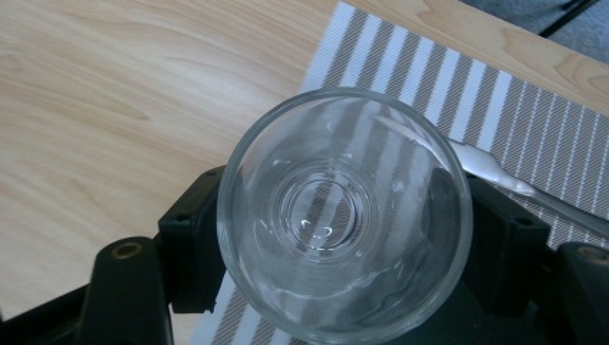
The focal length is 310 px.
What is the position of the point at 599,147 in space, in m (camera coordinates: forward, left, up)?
(0.244, -0.232, 0.019)

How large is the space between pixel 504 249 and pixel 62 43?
285mm

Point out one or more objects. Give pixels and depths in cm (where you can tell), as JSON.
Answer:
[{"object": "mat", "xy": [458, 101], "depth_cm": 24.0}, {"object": "glass", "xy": [345, 216]}]

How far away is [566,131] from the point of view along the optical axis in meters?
0.243

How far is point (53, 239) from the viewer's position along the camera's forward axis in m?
0.198

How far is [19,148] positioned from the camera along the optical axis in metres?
0.206

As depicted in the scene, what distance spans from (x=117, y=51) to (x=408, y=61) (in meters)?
0.216

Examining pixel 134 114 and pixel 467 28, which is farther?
pixel 467 28

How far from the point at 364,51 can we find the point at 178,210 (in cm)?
21.0

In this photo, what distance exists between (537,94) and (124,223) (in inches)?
12.66

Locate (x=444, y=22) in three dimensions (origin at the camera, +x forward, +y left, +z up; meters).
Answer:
(0.250, -0.113, 0.121)

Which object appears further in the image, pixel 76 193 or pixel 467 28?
pixel 467 28

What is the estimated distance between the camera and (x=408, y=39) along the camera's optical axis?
244 millimetres

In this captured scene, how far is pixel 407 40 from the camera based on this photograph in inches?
9.61

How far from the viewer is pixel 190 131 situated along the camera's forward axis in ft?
0.714

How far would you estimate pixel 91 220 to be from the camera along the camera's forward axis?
20.2 cm

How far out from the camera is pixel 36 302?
0.627ft

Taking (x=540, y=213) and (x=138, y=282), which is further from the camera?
(x=540, y=213)
